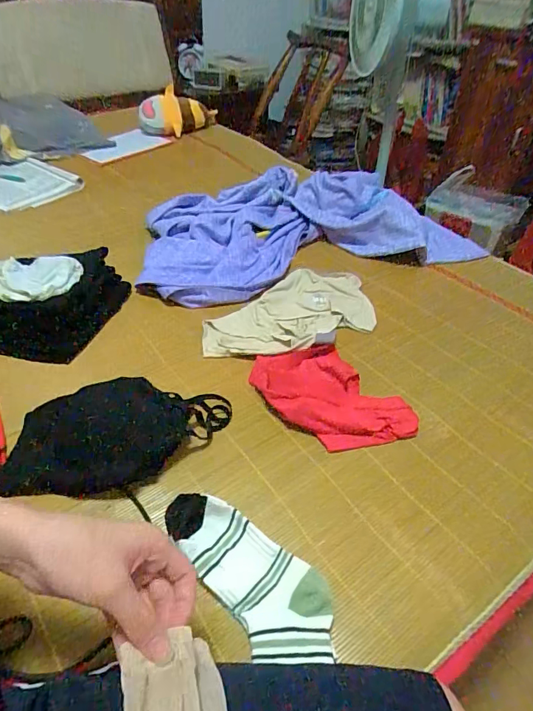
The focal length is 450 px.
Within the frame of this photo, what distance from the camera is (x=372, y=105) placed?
1722mm

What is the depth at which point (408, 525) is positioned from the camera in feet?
1.65

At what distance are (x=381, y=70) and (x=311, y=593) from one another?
1672 mm

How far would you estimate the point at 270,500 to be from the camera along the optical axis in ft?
1.74

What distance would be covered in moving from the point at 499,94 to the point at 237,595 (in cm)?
161.7

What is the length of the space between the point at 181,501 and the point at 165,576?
155 mm

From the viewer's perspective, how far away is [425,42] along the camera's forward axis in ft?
4.53

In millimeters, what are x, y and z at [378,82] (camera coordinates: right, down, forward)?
(404, -983, 1604)

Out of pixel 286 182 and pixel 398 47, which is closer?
pixel 286 182

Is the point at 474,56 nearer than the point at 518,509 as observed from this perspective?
No

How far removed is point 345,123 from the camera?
187.3 cm

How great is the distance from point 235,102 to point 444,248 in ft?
4.30

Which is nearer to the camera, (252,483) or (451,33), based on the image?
(252,483)

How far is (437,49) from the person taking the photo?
140.8 centimetres

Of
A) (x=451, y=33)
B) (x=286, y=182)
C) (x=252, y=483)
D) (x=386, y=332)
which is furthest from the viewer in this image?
(x=451, y=33)

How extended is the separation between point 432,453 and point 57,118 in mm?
1442

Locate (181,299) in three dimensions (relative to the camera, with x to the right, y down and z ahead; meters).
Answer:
(-0.155, -0.102, 0.812)

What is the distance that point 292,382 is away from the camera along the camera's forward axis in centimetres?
62.1

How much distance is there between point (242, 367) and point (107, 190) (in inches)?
34.17

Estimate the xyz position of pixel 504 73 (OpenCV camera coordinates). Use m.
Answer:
(0.717, -0.849, 1.345)

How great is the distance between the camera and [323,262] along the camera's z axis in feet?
3.04

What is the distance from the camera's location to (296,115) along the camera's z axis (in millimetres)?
1886

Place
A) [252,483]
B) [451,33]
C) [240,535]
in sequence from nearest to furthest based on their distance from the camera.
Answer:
[240,535] < [252,483] < [451,33]
